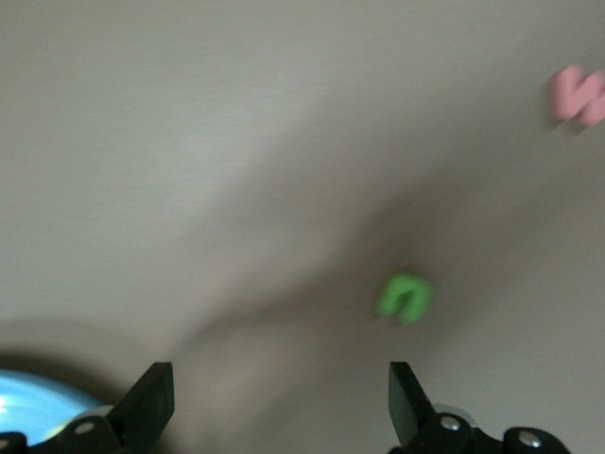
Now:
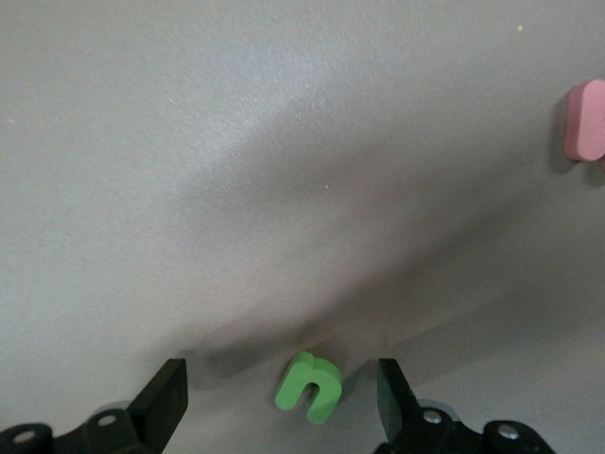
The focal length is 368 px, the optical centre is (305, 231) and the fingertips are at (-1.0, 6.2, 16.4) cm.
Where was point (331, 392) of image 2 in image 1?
[423, 294]
